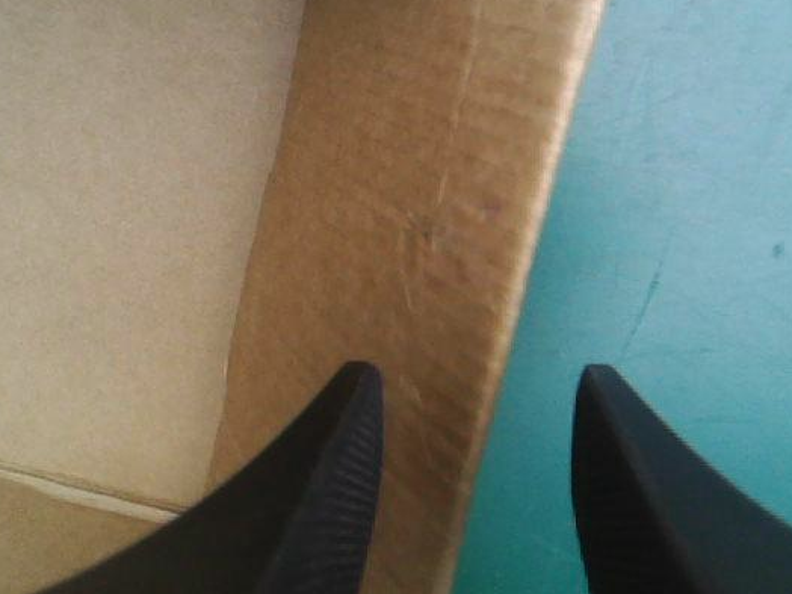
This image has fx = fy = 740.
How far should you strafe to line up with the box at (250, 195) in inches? 2.6 to the left
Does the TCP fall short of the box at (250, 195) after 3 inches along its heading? yes
